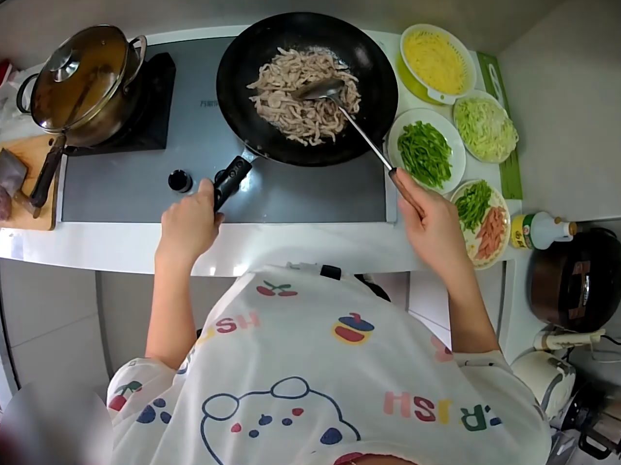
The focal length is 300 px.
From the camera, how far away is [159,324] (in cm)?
34.1

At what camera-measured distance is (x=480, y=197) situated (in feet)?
2.002

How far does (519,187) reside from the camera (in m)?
0.669

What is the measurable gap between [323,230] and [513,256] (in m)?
0.523

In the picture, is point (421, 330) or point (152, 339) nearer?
point (421, 330)

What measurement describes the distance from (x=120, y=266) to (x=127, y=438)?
22.61 inches

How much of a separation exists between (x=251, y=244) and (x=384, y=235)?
28.3cm

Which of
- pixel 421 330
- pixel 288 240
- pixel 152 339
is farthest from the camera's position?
pixel 288 240

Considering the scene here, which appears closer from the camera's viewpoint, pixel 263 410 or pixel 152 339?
pixel 263 410

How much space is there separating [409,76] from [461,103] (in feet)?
0.515

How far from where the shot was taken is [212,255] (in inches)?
23.66

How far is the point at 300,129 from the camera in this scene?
526 millimetres

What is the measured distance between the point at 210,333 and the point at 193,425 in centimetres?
11.8

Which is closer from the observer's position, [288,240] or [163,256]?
[163,256]

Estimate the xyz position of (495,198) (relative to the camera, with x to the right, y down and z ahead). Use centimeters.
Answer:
(46.2, -7.6, 64.1)

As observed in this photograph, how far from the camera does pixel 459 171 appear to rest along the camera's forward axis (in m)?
0.619

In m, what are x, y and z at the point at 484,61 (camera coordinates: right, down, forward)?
(0.520, -0.485, 0.661)

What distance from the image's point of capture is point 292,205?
23.45 inches

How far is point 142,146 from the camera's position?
1.740 feet

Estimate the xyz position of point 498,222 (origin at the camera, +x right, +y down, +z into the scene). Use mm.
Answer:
(454, -16, 619)

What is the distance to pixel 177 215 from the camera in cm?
36.5

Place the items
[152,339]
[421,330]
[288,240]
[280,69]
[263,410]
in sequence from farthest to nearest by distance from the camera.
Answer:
[288,240]
[280,69]
[152,339]
[421,330]
[263,410]

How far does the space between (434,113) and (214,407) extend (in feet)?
2.258
